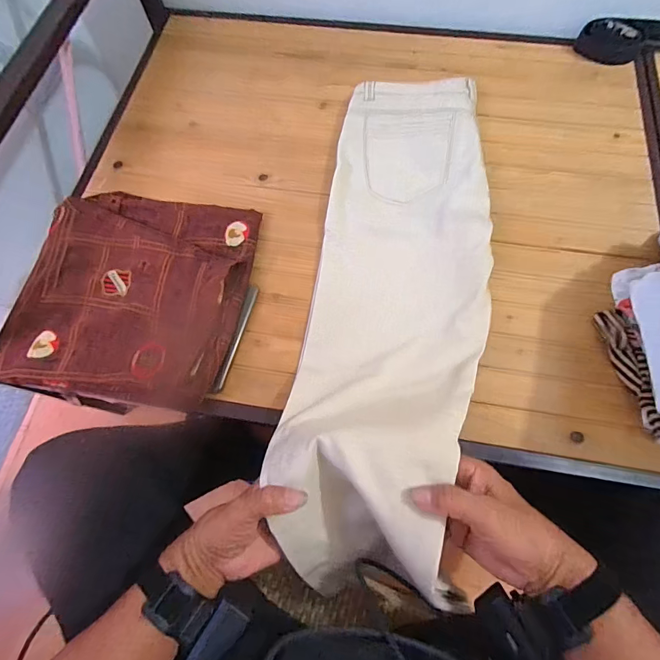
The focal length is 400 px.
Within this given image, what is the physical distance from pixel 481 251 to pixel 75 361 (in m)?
0.569

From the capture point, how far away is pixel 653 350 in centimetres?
47.7

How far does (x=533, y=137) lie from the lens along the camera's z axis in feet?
2.219

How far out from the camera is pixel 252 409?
539 millimetres

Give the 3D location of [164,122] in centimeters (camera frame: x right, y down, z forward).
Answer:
(-29.4, -37.1, 70.3)

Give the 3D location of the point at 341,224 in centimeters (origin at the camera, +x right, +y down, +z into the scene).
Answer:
(1.7, -16.2, 60.3)

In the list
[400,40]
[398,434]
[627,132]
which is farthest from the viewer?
[400,40]

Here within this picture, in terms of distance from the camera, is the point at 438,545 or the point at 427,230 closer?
the point at 438,545

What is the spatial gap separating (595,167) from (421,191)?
0.296m

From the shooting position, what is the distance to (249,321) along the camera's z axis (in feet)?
1.833

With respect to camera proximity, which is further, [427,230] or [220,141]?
[220,141]

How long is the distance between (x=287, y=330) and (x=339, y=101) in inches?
17.78

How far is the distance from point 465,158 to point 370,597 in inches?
24.77

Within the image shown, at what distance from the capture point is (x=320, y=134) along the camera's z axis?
68.8cm

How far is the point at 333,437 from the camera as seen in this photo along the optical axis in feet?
1.226

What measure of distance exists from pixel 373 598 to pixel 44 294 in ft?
1.992

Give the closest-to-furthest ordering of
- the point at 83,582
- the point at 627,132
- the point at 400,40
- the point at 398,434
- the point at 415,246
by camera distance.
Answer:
the point at 398,434 → the point at 83,582 → the point at 415,246 → the point at 627,132 → the point at 400,40

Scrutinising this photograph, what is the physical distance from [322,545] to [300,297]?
12.63 inches

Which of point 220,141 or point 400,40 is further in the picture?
point 400,40

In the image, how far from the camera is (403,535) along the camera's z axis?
343 mm

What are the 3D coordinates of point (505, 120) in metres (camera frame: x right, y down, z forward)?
(0.310, -0.370, 0.690)

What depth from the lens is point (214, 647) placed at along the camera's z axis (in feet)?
1.136

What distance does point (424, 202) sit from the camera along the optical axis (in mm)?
602
